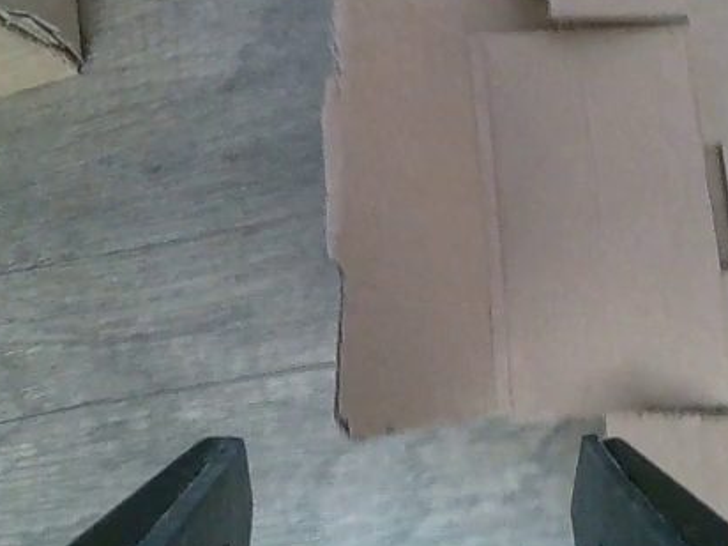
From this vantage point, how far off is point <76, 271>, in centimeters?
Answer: About 19.7 cm
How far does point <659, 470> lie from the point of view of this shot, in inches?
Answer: About 3.2 in
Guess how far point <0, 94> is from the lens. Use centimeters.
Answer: About 20.5 cm
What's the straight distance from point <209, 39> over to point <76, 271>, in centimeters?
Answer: About 7.5 cm
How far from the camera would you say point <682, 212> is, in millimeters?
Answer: About 159 mm
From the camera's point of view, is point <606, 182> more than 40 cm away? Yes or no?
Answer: No
